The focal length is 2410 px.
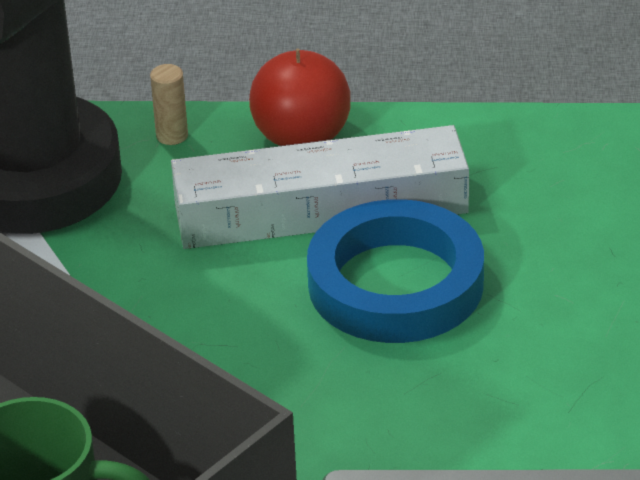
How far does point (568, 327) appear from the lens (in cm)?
148.0

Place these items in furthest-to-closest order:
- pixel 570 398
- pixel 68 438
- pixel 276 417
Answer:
pixel 570 398 → pixel 68 438 → pixel 276 417

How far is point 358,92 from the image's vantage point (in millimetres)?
2884

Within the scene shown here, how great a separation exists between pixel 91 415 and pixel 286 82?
11.68 inches

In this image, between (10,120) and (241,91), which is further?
(241,91)

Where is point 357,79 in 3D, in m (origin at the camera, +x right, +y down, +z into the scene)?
(0.045, -0.194, 2.904)

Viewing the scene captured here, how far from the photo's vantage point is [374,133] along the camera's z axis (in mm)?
1637

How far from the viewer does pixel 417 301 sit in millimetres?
1467

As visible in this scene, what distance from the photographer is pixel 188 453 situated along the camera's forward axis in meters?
1.346

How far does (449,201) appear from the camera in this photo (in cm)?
155.8

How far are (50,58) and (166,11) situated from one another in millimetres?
1525

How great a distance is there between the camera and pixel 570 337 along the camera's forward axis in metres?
1.473

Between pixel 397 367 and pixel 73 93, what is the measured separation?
285mm

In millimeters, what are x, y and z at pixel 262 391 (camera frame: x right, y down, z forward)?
(-35, 91, 1445)

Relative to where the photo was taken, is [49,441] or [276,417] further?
[49,441]

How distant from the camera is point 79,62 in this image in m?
2.950

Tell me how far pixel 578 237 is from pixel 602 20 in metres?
1.473
